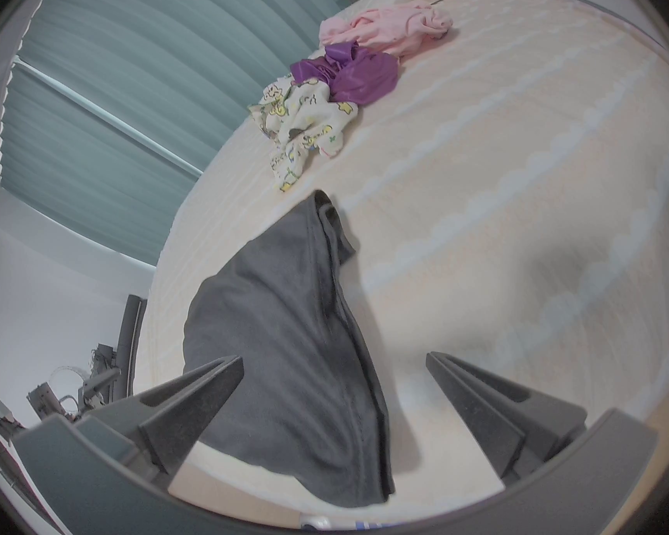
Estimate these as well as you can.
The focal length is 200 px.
Question: Give me the difference in range between the spot at (324, 361) and the spot at (460, 355), the first being farther.
Options: 1.7 centimetres | 3.0 centimetres
Answer: 3.0 centimetres

Question: Give me the difference in range between the spot at (297, 176) and the spot at (233, 339), the first being farther.
Options: 7.1 centimetres | 15.5 centimetres
Answer: 7.1 centimetres

Question: Give me the difference in range between the spot at (276, 156) and the spot at (328, 388), the first being farther.
Options: 14.0 centimetres | 20.2 centimetres
Answer: 20.2 centimetres

Question: distance the spot at (460, 355) and the spot at (297, 176)
Options: 25.5 centimetres | 13.7 centimetres
Answer: 25.5 centimetres

Question: At what distance from the camera does the spot at (460, 217) appear?
Options: 11.6 centimetres | 24.1 centimetres
Answer: 11.6 centimetres

